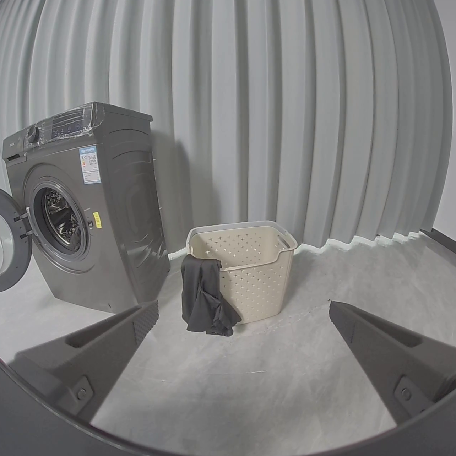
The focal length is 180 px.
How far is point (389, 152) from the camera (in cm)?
98.5
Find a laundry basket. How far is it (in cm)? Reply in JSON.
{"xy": [254, 253], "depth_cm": 86.4}
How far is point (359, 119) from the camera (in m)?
0.926
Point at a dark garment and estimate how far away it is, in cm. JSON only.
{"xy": [207, 312], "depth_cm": 55.2}
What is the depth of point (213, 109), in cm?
93.8
